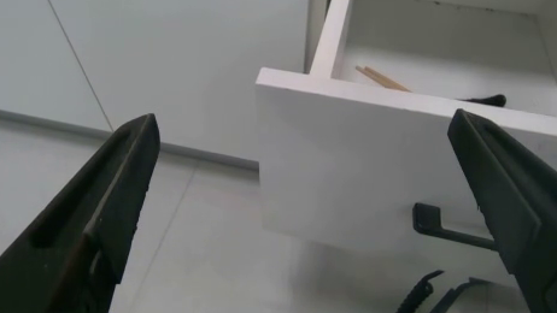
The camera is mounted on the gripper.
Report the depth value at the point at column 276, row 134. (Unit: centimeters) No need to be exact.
29 cm

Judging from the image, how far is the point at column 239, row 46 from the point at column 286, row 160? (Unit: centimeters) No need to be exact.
32 cm

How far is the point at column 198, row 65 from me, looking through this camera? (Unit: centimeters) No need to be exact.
63 cm

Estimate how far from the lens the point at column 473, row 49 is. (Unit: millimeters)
585 mm

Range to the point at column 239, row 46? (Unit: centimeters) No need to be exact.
58 cm

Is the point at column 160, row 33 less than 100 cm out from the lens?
yep

